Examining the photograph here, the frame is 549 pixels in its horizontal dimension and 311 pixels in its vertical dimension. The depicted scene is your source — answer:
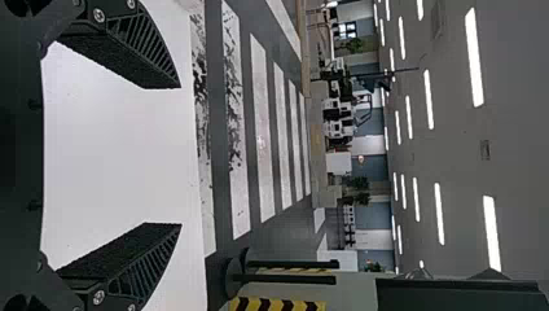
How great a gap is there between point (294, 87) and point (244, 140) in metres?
2.991

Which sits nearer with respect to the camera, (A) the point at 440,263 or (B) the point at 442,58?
(B) the point at 442,58

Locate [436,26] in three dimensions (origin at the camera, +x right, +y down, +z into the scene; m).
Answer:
(2.879, -2.328, 5.081)

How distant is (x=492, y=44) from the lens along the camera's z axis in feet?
10.550

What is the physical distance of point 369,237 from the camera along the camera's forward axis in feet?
43.274

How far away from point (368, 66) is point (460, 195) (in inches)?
355.78

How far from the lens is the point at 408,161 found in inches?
357.08

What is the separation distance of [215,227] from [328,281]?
38.07 inches

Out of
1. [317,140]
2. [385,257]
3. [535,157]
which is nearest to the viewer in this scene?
[535,157]

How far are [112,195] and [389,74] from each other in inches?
259.77

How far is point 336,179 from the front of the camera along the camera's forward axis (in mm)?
10045

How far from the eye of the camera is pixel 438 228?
5.924 m

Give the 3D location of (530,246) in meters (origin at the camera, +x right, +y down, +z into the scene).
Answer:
(2.468, 0.910, 2.743)

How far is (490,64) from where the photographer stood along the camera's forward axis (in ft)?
10.780

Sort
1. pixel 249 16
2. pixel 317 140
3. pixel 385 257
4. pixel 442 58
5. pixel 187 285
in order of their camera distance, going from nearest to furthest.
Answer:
pixel 187 285 → pixel 249 16 → pixel 442 58 → pixel 317 140 → pixel 385 257

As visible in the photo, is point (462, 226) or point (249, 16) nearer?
point (249, 16)

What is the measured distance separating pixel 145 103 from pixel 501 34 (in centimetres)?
384.0

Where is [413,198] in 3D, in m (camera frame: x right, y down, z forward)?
(4.063, 1.346, 8.448)

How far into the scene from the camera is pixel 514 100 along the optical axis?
9.375 feet

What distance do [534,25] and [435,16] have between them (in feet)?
9.717

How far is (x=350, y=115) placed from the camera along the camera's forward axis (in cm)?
973.2

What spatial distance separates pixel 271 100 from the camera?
156.75 inches
